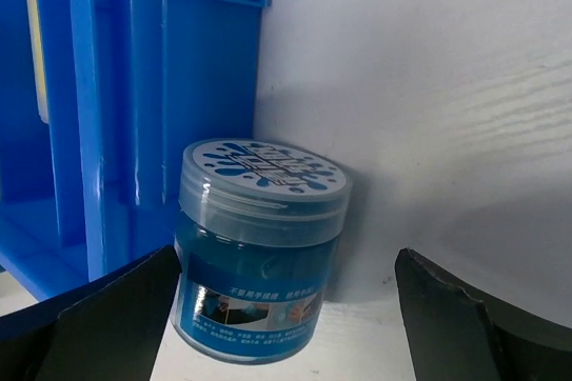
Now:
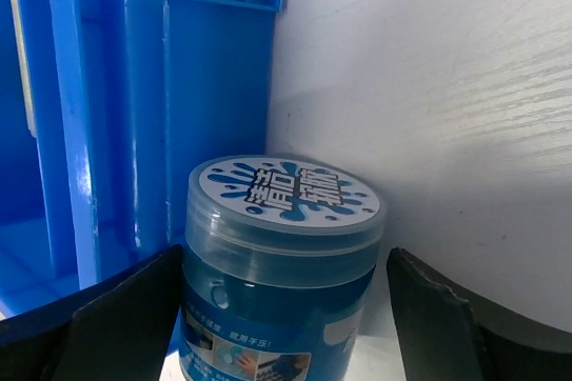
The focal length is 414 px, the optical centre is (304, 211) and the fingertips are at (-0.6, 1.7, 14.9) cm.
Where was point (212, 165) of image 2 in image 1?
[204, 144]
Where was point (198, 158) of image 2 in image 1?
[191, 137]
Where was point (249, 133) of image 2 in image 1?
[237, 118]
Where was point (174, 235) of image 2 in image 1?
[169, 198]
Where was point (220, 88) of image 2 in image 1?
[212, 73]
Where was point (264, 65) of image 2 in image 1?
[252, 58]
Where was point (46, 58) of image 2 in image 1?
[59, 43]
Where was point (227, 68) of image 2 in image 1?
[218, 55]
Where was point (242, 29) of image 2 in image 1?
[232, 21]
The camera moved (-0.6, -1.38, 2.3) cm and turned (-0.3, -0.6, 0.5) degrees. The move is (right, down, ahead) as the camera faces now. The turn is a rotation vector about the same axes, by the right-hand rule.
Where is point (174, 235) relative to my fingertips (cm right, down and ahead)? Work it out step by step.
Same point in image 1: (169, 198)
Lens distortion: small
Without the rotation = (169, 198) rotated by (0.3, 0.6, -0.5) degrees = (174, 197)
Shift in y = 197 - 235 = -38 px
Pixels from centre = 197 - 211 = -14 px
Depth = (focal length · move down - pixels from centre · move ahead) / shift = (414 · (-1.38) - (-14) · 2.3) / (-38) = (-571.32 - (-32.2)) / (-38) = -539.12 / (-38) = 14.2 cm
Right of the camera = (x - centre x) · depth / focal length = (174 - 304) · 14.2 / 414 = -4.5 cm
Down from the camera = (y - centre y) · depth / focal length = (235 - 211) · 14.2 / 414 = 0.8 cm
From the fingertips = (right, down, depth) - fingertips = (-4.5, 0.8, 14.2) - (-0.6, 1.7, 14.9) = (-3.9, -0.9, -0.7) cm
Between the fingers? maybe
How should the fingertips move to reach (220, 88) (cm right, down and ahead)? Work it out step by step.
Same point in image 1: (212, 73)
Lens distortion: small, but there's too little parallax to triangulate reliably
Depth by eye ≈ 13.9 cm
Right of the camera = (x - centre x) · depth / focal length = (220 - 304) · 13.9 / 414 = -2.8 cm
Down from the camera = (y - centre y) · depth / focal length = (88 - 211) · 13.9 / 414 = -4.1 cm
From the fingertips = (right, down, depth) - fingertips = (-2.8, -4.1, 13.9) - (-0.6, 1.7, 14.9) = (-2.2, -5.8, -1.0) cm
Between the fingers? no
